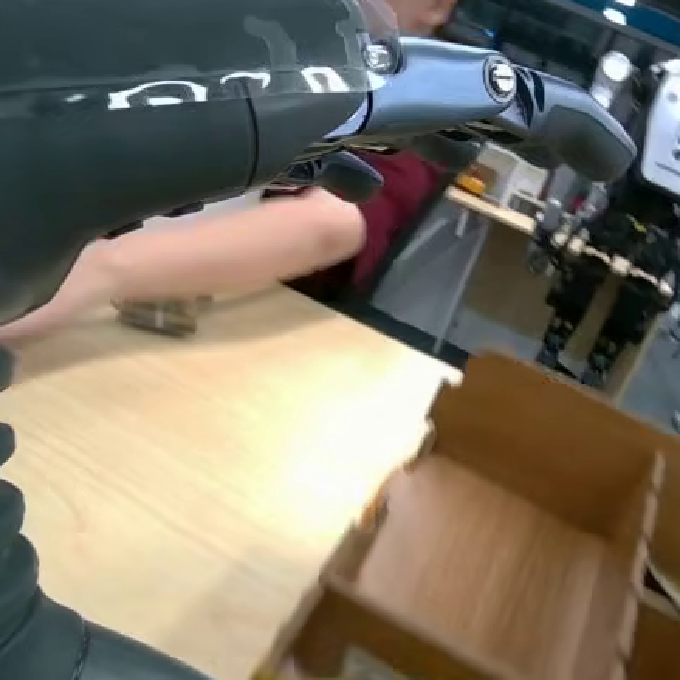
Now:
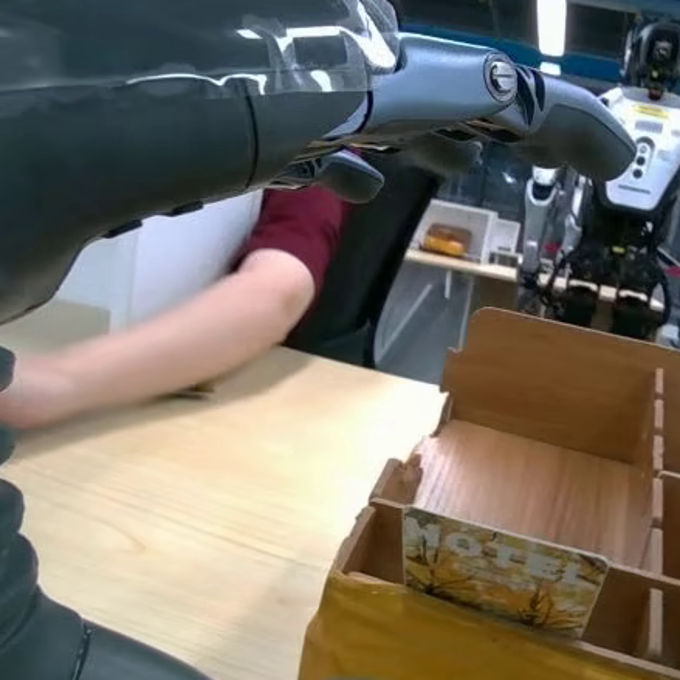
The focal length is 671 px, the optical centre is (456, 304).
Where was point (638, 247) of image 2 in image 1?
[662, 228]
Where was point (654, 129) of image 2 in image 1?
out of view
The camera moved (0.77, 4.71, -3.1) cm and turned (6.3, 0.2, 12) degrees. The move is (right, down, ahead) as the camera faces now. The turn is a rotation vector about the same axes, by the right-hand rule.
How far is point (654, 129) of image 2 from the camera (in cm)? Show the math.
In image 1: out of view, so can't triangulate
Depth ≈ 195.4 cm
